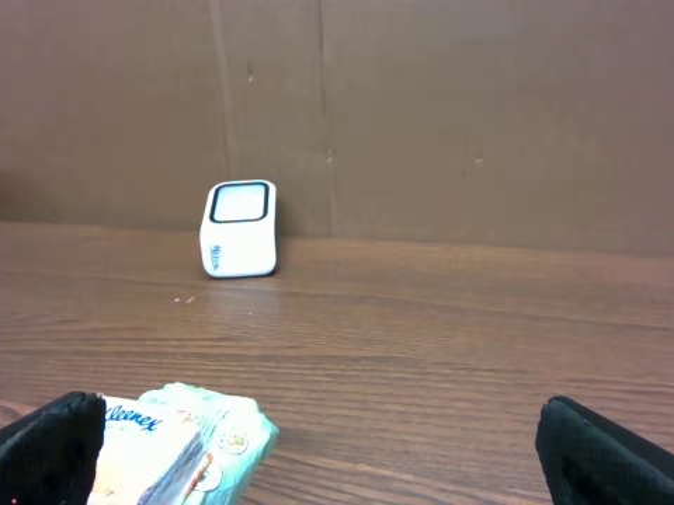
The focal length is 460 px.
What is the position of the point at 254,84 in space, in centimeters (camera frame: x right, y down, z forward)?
(-10.9, -22.2, 59.7)

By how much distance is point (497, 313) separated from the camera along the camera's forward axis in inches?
18.31

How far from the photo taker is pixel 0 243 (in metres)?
0.691

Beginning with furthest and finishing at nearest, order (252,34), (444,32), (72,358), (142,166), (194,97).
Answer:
(142,166) > (194,97) > (252,34) > (444,32) > (72,358)

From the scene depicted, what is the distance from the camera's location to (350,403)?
35.7 centimetres

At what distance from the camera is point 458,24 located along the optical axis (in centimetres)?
51.5

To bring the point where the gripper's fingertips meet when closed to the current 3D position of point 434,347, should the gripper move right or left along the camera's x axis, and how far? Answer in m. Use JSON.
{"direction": "right", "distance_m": 0.092}

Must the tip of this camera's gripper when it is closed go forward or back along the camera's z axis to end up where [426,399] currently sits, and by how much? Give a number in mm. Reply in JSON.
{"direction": "forward", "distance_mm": 263}

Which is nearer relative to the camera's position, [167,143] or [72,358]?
[72,358]

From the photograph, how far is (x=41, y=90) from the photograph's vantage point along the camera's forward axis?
2.228 feet

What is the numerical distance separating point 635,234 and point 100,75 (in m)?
0.750

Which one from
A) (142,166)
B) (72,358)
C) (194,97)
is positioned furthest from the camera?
(142,166)

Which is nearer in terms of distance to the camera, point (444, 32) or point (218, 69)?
point (444, 32)

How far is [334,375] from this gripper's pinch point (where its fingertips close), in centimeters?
30.1

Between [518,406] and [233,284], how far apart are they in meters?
0.334

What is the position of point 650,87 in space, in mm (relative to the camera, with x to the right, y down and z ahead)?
(338, -178, 497)

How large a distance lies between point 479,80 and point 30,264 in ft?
2.089

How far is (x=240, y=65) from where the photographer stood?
59.0 cm

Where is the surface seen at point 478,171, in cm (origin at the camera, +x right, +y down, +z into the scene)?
(17.7, -10.1, 57.7)

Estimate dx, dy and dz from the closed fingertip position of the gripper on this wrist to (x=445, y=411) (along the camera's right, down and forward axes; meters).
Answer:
(0.085, 0.086, 0.251)

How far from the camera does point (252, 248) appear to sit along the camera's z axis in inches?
21.19

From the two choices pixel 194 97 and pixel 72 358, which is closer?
pixel 72 358

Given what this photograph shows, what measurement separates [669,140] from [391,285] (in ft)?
1.141

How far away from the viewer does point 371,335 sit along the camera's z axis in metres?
0.437

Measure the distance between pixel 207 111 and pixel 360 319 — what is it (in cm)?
37.4

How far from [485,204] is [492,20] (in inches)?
8.43

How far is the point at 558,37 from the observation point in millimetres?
498
